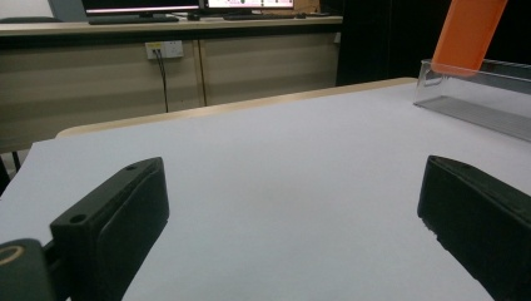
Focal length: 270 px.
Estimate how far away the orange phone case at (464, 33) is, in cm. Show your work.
Physical span ≈ 7.3 cm
Endpoints: (442, 26), (490, 42)
Span in the image = √((490 − 442)² + (42 − 26)²) = 51 px
Depth = focal length × physical span / span in the image = 270 × 7.3 / 51 = 38.6 cm
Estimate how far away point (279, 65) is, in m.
1.68
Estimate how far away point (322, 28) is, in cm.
153.9
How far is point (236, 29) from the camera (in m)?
1.41
